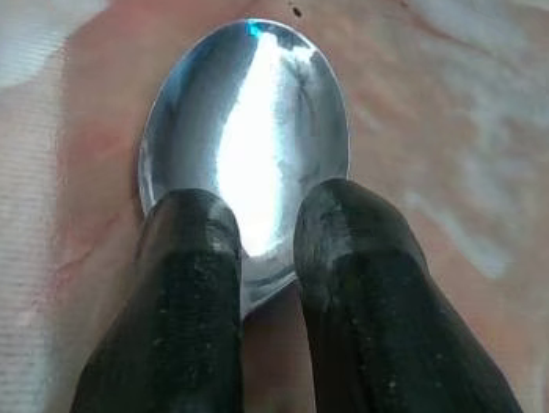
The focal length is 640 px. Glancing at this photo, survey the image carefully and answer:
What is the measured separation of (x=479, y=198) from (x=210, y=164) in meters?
0.078

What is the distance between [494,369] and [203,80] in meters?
0.088

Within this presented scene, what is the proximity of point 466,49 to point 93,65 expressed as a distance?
0.402ft

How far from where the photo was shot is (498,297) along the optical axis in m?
0.153

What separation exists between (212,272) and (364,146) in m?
0.087

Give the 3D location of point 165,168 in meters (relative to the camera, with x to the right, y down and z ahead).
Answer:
(-0.023, -0.008, 0.128)

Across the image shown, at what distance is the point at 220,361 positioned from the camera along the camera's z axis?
0.206ft

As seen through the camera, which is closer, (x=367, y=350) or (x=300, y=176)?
(x=367, y=350)

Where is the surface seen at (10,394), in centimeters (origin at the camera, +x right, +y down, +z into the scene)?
(-4.1, 2.9, 9.4)

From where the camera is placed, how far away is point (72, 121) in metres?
0.122

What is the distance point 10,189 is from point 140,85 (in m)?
0.038

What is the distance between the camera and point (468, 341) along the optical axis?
0.220ft

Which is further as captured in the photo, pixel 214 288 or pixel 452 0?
pixel 452 0

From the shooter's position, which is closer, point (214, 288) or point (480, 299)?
point (214, 288)

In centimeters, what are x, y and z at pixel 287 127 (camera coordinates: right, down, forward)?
(0.2, -1.6, 13.2)

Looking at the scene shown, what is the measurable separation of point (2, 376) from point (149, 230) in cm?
3.2

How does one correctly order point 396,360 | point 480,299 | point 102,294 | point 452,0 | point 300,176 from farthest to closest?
point 452,0, point 480,299, point 300,176, point 102,294, point 396,360

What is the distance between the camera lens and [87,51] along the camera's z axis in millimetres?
132

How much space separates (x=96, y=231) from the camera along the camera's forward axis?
0.113 metres

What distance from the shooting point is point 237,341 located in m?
0.069

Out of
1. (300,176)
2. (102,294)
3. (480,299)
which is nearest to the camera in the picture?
(102,294)

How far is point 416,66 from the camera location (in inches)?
7.24

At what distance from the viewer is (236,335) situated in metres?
0.069
